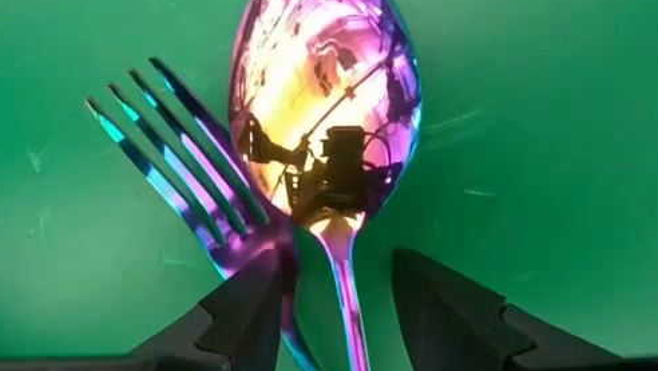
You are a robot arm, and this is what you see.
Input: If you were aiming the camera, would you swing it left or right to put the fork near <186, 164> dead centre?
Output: Left
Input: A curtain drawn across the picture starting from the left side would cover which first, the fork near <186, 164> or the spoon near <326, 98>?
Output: The fork
